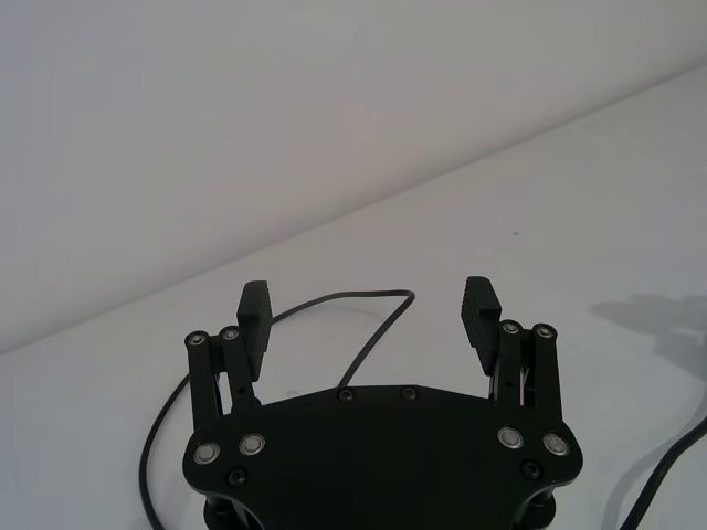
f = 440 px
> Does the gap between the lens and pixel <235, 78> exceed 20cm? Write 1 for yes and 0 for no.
1
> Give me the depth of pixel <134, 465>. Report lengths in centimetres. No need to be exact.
36cm
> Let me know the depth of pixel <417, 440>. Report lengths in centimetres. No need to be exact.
11cm
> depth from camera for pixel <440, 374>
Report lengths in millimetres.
366mm
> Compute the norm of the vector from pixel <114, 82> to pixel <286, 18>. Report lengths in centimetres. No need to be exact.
19cm
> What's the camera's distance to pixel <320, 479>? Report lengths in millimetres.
106mm
